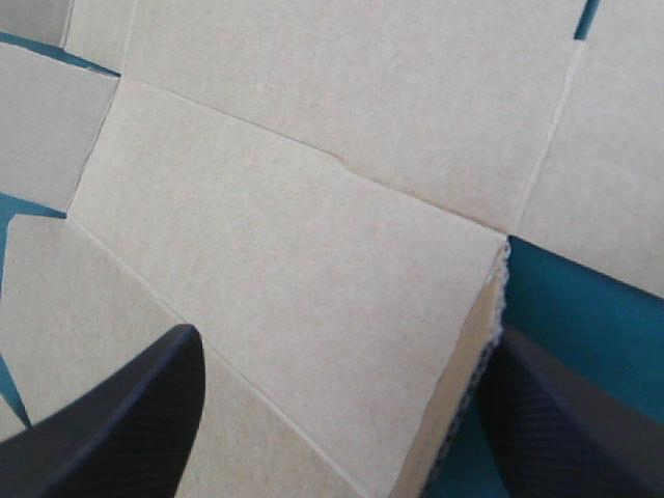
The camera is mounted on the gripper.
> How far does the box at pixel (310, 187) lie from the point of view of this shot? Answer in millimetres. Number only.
227
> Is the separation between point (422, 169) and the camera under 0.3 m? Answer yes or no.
Yes
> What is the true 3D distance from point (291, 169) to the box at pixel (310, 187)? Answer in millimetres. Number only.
15
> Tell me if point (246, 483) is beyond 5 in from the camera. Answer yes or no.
Yes
